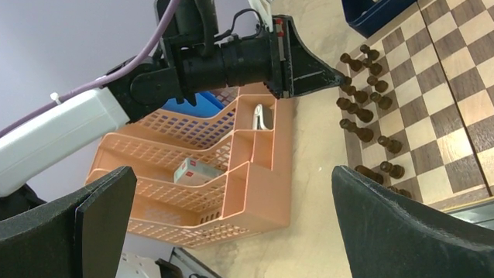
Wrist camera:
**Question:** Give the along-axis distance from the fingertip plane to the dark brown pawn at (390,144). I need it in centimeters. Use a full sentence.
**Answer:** The axial distance from the jaws to the dark brown pawn at (390,144) is 15.2 cm.

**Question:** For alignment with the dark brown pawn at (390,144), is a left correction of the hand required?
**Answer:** No

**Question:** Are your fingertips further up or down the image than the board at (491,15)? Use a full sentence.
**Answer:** The fingertips are further down in the image.

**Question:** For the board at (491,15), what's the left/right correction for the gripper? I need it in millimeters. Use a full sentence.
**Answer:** For the fingers to line up with the board at (491,15), the hand should shift 267 mm right.

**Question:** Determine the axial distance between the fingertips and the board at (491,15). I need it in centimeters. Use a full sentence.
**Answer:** For the fingertips to be even with the board at (491,15), the arm must advance 23.4 cm.

